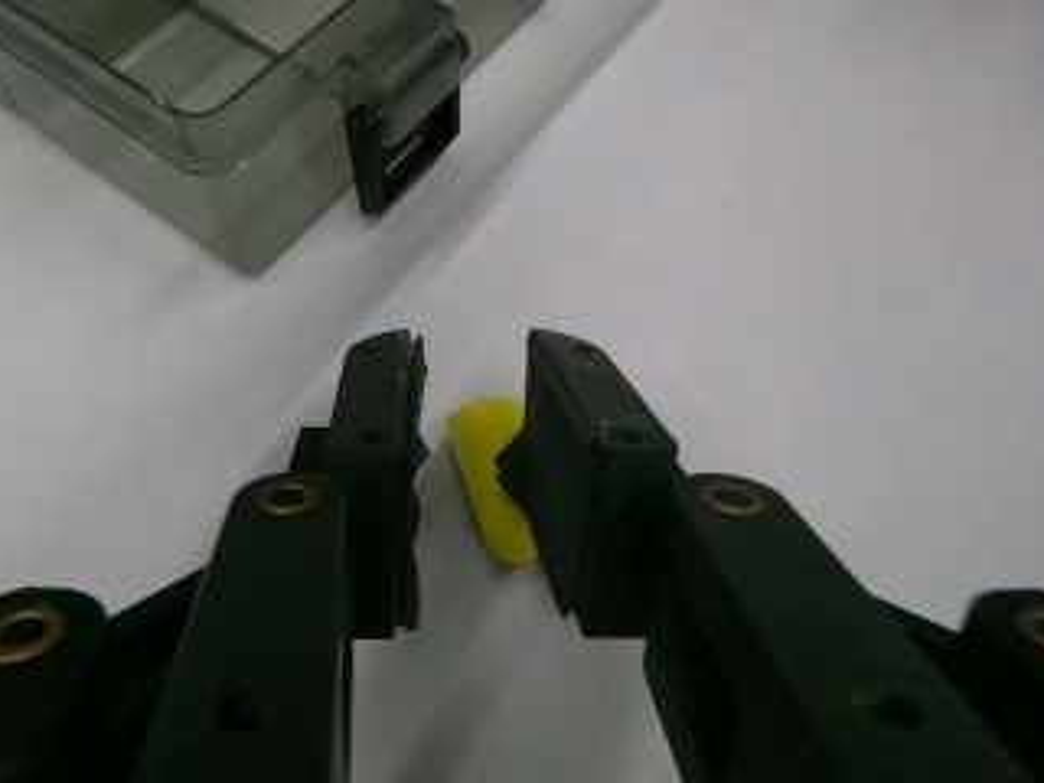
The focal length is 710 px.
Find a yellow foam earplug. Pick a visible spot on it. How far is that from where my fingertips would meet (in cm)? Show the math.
Where the fingertips would meet: at (483, 404), depth ≈ 11.2 cm
Yellow foam earplug: at (491, 474), depth ≈ 10.3 cm
Ahead = object depth - fingertip depth = 10.3 - 11.2 = -0.9 cm
Right of the fingertips ≈ 0.0 cm
Down from the fingertips ≈ 1.0 cm
Straight-line distance = sqrt(ahead^2 + right^2 + down^2) = sqrt((-0.9)^2 + 0.0^2 + 1.0^2) = 1.3 cm
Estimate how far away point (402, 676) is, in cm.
10.5
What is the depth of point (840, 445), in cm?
12.2
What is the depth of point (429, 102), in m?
0.124
